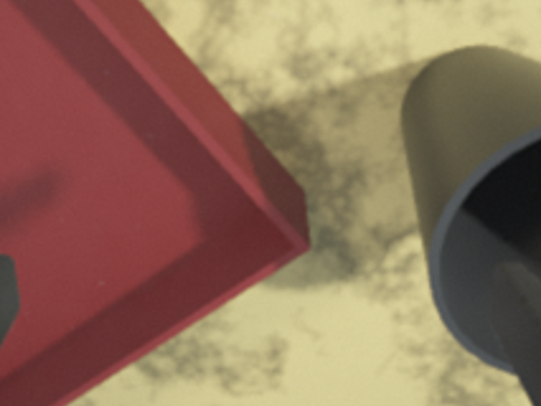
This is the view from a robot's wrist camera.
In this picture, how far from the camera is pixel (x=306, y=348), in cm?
33.2
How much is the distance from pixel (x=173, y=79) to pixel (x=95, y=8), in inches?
1.5
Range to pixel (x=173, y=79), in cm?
22.2
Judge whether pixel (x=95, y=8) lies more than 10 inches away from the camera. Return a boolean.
False
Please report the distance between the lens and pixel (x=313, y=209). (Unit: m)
0.291
